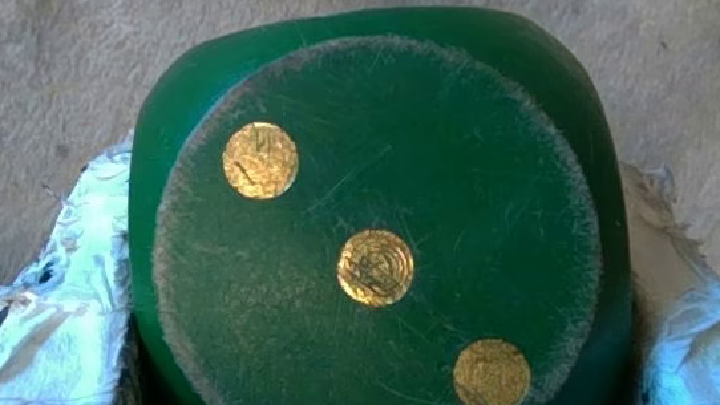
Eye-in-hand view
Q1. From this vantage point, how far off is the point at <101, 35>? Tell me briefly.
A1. The z-distance from the camera to the point at <101, 35> is 468 mm.

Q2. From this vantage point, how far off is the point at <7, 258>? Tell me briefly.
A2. The z-distance from the camera to the point at <7, 258> is 496 mm.

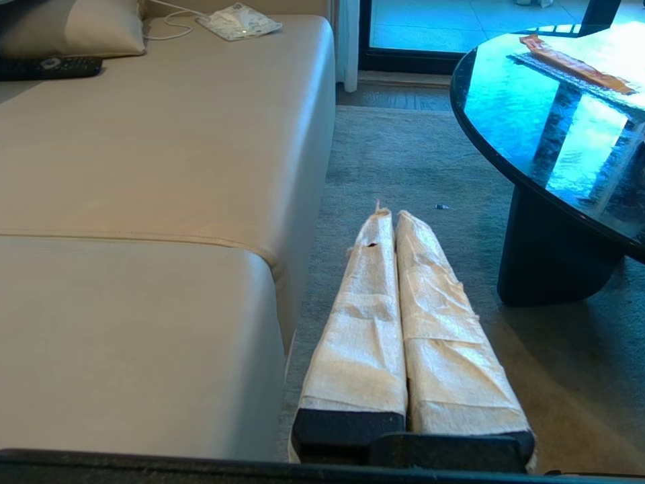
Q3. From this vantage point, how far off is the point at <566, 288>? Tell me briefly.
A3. The z-distance from the camera to the point at <566, 288> is 886 mm.

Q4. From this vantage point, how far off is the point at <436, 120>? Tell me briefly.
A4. The z-distance from the camera to the point at <436, 120> is 1554 mm.

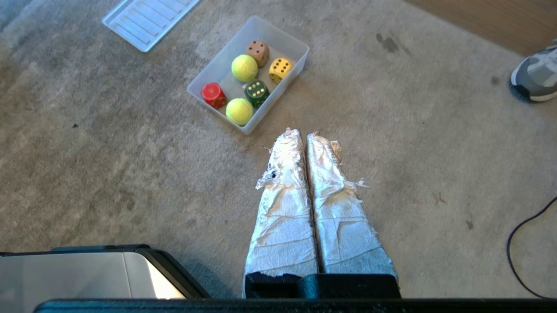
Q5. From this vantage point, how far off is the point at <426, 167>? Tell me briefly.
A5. The z-distance from the camera to the point at <426, 167> is 658 mm.

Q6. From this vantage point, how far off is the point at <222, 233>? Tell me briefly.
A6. The z-distance from the camera to the point at <222, 233> is 639 mm.

